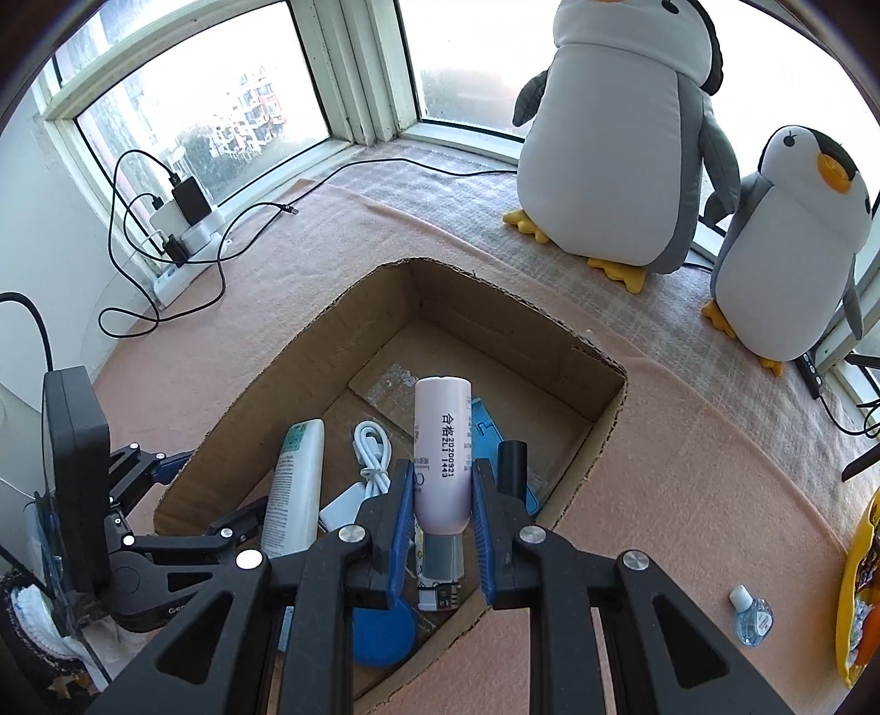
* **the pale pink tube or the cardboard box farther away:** the cardboard box
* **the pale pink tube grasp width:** 0.019m
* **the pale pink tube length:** 0.054m
